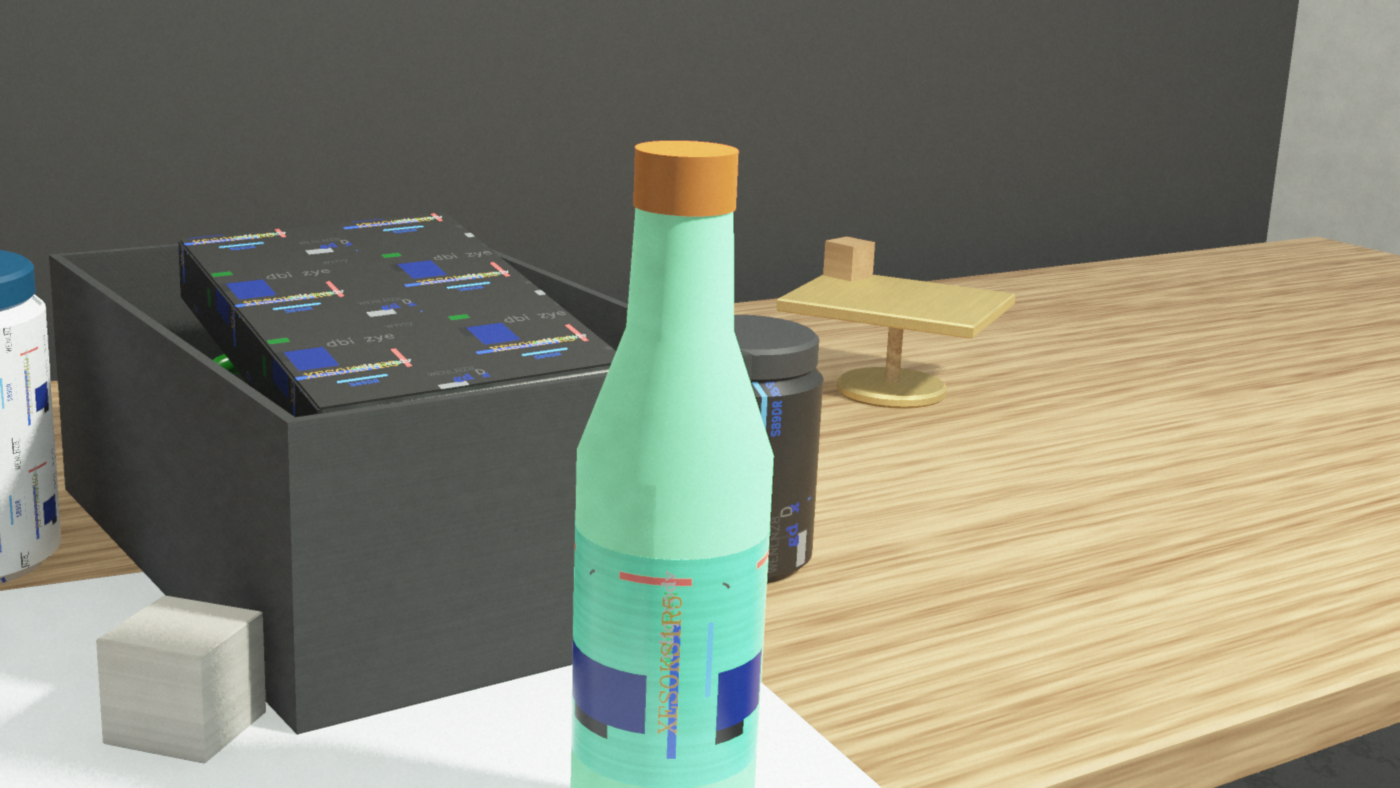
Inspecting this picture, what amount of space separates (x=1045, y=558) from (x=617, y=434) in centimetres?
38.3

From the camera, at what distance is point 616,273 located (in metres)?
1.324

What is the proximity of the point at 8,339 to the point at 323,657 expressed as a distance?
0.216 metres

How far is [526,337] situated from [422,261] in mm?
97

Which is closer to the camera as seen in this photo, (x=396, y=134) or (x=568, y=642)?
(x=568, y=642)

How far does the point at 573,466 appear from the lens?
26.53 inches

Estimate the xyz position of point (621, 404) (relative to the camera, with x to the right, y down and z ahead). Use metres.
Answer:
(-0.023, 0.003, 0.508)

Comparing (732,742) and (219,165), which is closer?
(732,742)

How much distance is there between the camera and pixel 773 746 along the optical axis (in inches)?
25.21

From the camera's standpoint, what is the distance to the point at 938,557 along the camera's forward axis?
828 mm

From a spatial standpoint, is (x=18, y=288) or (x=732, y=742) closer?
(x=732, y=742)

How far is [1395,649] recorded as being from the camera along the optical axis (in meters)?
0.747

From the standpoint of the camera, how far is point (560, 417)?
0.665m

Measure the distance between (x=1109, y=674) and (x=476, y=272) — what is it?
32.8 centimetres

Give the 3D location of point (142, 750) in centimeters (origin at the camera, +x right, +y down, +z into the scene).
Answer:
(-19.9, 12.7, 61.7)

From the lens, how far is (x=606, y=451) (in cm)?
50.9

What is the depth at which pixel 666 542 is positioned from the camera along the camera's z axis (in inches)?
19.90
